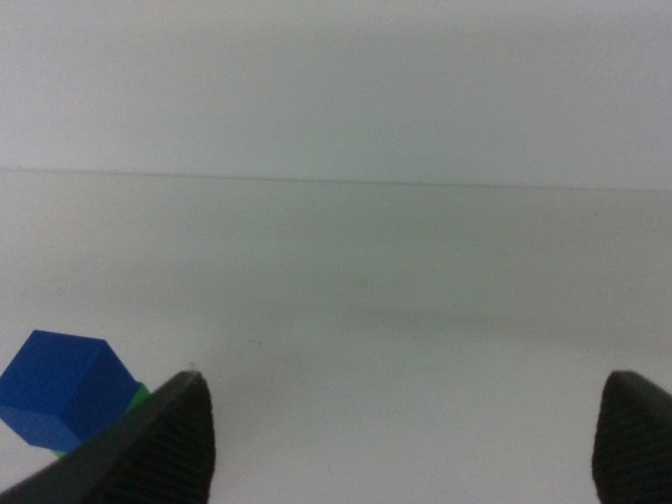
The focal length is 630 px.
**Question:** Please identify which of the blue cube at pixel (59, 388) and point (343, 375) is nearest the camera.
**Answer:** The blue cube at pixel (59, 388)

**Question:** How far does the camera sit from point (263, 333)? Round it.
**Answer:** 55 cm

**Question:** If I'm looking through this camera, how far away is point (368, 178)? Round it.
**Answer:** 66 cm

**Question:** How far is the blue cube at pixel (59, 388) from point (231, 86)? Round it.
**Answer:** 36 cm

**Question:** Say which is more distant from the camera: point (408, 280) or point (216, 147).
**Answer:** Point (216, 147)

**Question:** Give me the depth of point (353, 97). Round it.
**Answer:** 59 cm

**Question:** Is point (231, 86) nearer than 78 cm to the camera or not?
**Answer:** Yes

**Question:** How far does point (408, 280) sit from point (343, 375)? Round it.
**Answer:** 11 cm

